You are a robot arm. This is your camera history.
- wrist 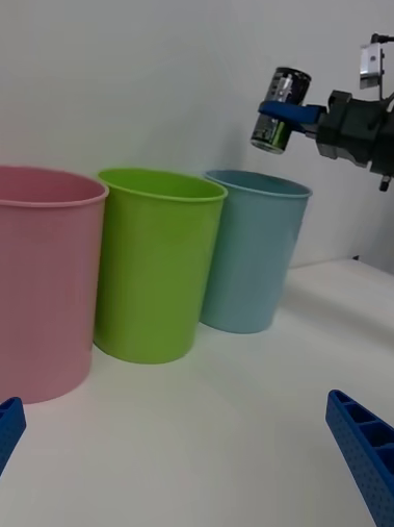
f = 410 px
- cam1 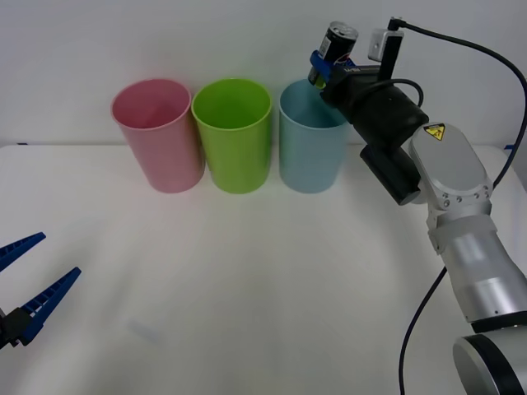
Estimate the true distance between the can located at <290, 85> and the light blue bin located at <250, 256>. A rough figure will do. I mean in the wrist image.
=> I'd say 213mm.
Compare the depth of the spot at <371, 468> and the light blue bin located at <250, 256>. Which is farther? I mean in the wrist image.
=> The light blue bin located at <250, 256> is further away.
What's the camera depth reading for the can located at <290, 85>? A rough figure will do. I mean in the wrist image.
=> Depth: 505mm.
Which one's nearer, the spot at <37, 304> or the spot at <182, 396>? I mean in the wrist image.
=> Should be the spot at <37, 304>.
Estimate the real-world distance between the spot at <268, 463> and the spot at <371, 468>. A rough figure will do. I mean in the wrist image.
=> The distance is about 302mm.
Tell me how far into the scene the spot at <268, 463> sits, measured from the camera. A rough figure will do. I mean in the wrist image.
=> 378mm from the camera.
